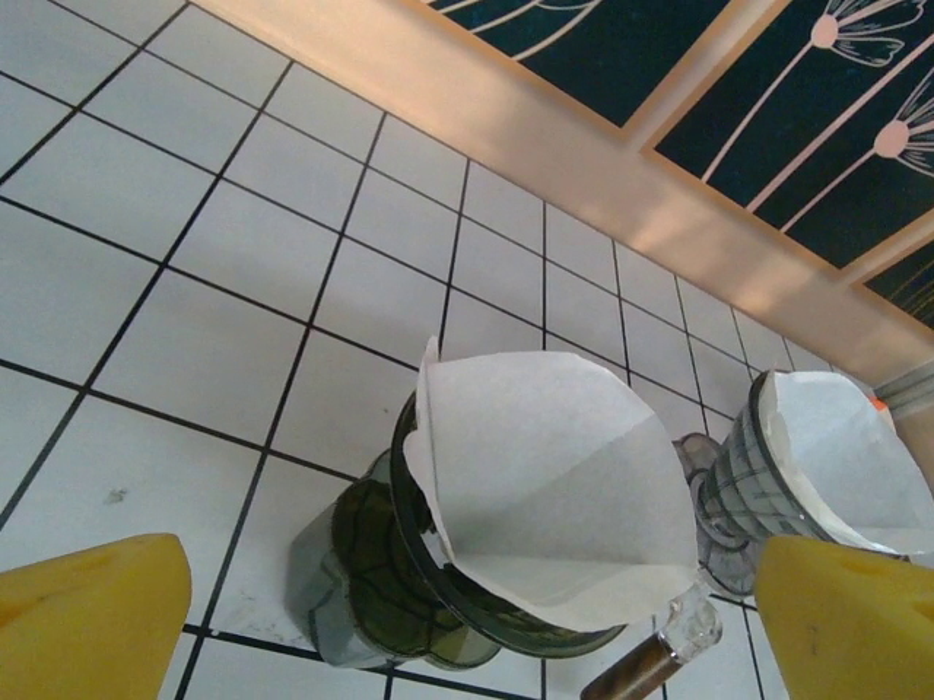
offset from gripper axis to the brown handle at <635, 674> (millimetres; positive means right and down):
(89, 216)
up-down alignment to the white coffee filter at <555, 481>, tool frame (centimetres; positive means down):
7
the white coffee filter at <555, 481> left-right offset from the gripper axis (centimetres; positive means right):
3
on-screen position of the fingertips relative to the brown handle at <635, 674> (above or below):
above
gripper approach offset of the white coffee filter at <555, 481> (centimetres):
11
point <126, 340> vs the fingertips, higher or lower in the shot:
higher
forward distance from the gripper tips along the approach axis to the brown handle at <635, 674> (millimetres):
128
